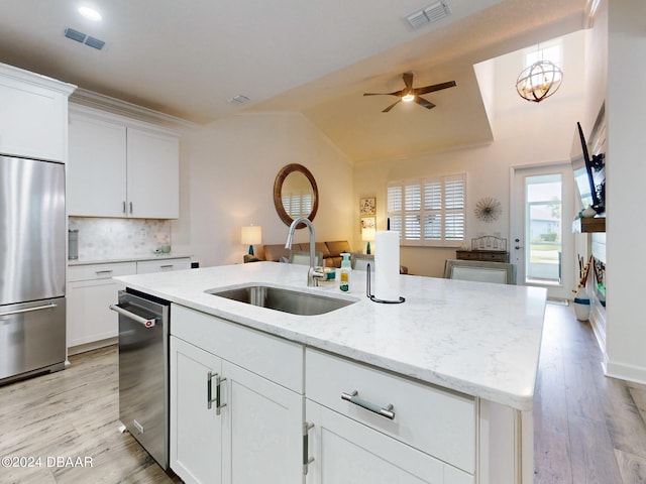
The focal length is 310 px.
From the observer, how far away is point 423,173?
6.49m

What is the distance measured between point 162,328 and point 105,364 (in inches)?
75.9

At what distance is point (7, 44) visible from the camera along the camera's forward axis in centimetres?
256

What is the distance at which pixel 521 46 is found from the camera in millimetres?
3996

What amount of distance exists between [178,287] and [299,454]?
40.5 inches

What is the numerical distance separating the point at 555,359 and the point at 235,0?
3.94 meters

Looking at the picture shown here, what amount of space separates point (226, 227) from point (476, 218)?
4.54 metres

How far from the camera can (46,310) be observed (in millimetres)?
2572

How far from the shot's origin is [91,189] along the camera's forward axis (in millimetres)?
3119

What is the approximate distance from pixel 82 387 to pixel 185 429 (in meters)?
1.63

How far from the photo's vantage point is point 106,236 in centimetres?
350

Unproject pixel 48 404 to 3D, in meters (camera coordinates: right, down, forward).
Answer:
(-1.90, 1.13, 2.16)

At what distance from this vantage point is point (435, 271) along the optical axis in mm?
6266

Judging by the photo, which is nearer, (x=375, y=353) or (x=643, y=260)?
(x=375, y=353)

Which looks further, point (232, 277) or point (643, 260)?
point (643, 260)

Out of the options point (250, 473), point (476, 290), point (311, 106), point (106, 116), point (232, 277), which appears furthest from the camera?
point (311, 106)

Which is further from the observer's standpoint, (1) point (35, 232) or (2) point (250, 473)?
(1) point (35, 232)

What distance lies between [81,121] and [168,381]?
2.93 m

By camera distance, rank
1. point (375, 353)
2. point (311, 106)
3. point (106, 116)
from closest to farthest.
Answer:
point (375, 353)
point (106, 116)
point (311, 106)

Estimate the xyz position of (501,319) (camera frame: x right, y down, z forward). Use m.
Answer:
(0.61, 0.27, 1.07)

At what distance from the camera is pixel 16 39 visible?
2.48m

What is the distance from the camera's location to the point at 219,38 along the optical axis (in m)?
2.51

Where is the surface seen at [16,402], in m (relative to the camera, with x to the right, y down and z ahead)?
(-2.15, 1.13, 2.18)
